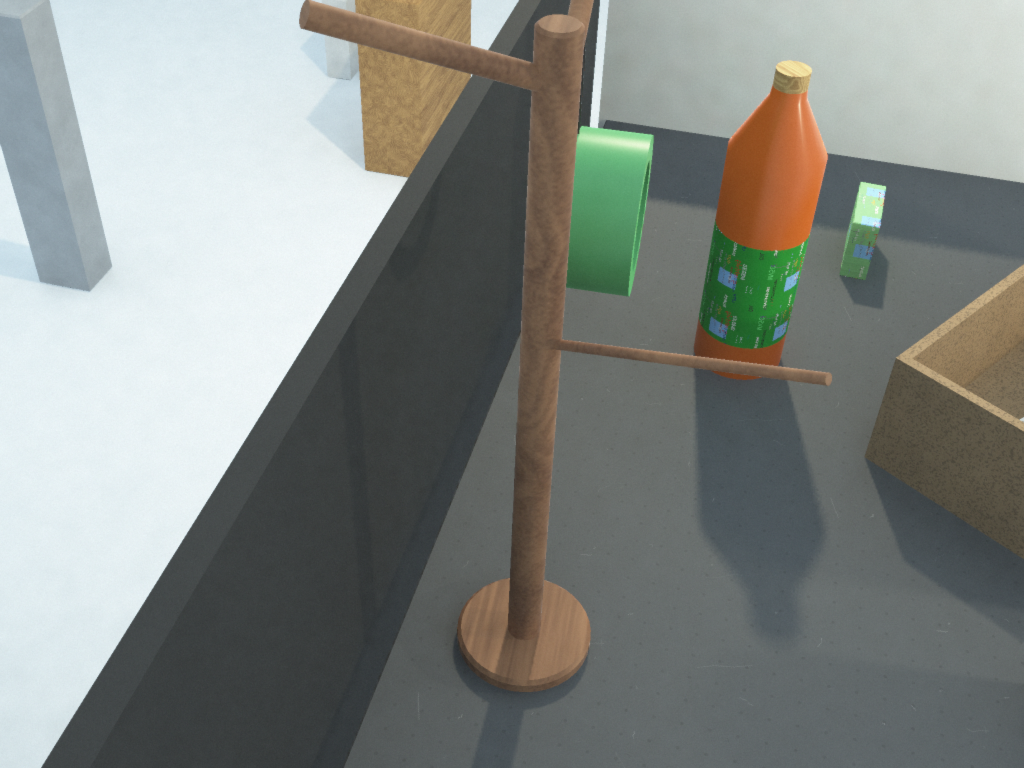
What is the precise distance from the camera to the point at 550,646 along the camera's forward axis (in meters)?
0.906

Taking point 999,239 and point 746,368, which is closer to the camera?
point 746,368

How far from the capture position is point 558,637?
912 millimetres

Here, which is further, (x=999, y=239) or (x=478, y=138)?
(x=999, y=239)

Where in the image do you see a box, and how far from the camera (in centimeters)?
(863, 231), 126.6 centimeters

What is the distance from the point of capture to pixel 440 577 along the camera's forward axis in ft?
3.186

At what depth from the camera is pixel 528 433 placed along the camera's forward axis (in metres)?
0.766

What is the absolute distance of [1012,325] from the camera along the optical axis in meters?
1.170

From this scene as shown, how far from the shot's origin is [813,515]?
1.036 m

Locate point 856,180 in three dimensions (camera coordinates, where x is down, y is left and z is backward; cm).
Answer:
(-25.2, -42.7, -146.3)

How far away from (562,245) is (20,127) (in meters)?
2.145

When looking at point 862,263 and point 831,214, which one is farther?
point 831,214

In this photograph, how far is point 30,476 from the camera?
2.296 metres

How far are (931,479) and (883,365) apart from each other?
182mm

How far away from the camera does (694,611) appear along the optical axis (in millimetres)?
953

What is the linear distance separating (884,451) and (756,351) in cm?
15.7

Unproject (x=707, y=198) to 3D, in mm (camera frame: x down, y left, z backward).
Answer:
(-223, -236, -1421)

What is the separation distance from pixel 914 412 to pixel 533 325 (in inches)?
18.38
